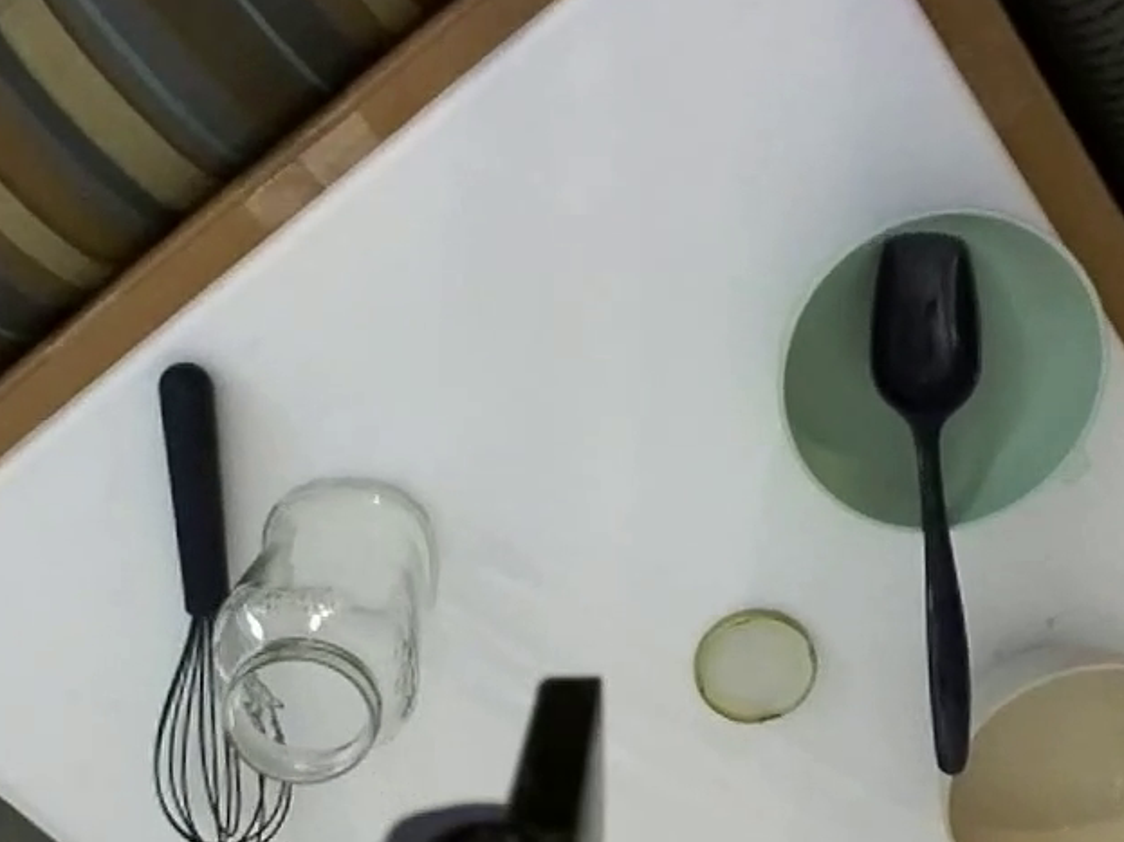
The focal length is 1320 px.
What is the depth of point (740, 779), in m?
0.754
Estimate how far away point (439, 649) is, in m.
0.700
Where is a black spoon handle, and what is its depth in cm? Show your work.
Position in the image: (948, 617)
Edge pixels: (933, 432), (956, 772)
Size in pixels = sqrt((956 - 933)**2 + (772 - 432)**2) = 341 px
Physical size ~ 15.6 cm
Depth = focal length * physical size / size in pixels = 1320 * 15.6 / 341 = 60.4 cm
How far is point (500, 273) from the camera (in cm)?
62.3
